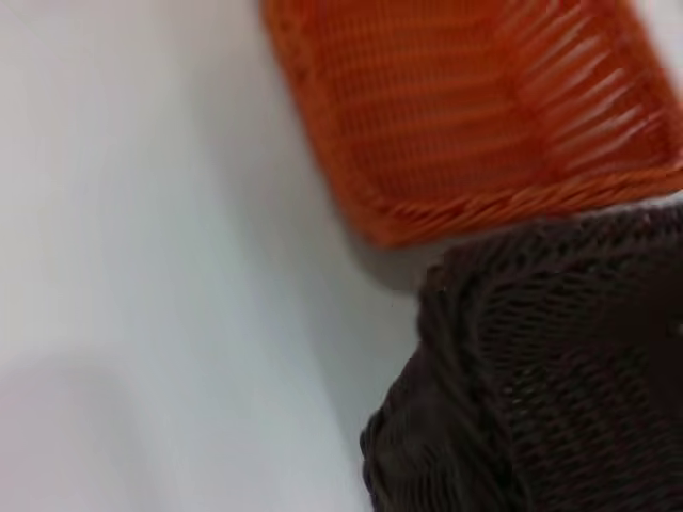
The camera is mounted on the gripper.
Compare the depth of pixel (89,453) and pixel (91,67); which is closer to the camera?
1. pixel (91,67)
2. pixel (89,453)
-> 2
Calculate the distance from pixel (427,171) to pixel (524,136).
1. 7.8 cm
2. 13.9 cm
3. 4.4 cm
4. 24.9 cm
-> 1
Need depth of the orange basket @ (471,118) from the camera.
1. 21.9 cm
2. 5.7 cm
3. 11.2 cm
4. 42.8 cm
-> 4
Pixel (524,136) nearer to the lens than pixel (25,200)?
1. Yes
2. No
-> 2
